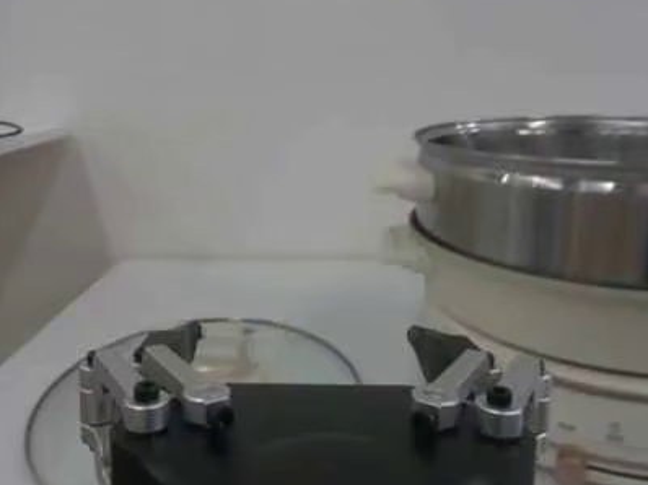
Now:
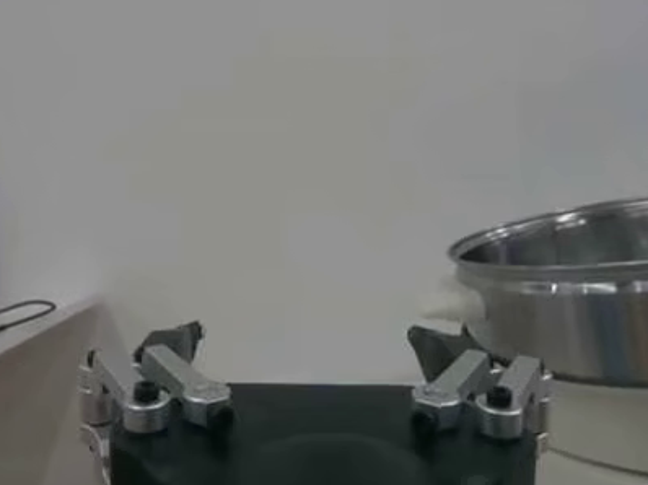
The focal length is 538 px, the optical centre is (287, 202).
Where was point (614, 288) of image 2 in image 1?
[560, 185]
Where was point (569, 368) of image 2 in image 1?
[501, 255]
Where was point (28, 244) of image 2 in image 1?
[0, 65]
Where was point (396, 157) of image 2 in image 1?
[390, 36]
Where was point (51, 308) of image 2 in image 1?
[18, 131]
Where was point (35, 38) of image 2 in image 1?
out of view
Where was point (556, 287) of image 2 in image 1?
[507, 177]
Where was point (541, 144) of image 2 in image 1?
[538, 48]
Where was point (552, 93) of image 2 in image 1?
out of view
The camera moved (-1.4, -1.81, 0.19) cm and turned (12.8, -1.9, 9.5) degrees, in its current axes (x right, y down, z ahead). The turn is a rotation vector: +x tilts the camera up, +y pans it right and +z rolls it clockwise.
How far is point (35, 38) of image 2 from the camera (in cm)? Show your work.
Same point in image 1: out of view, so can't triangulate
Estimated depth ≈ 82.9 cm
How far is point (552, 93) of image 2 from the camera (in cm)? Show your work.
Same point in image 1: out of view, so can't triangulate
Estimated depth ≈ 71.0 cm
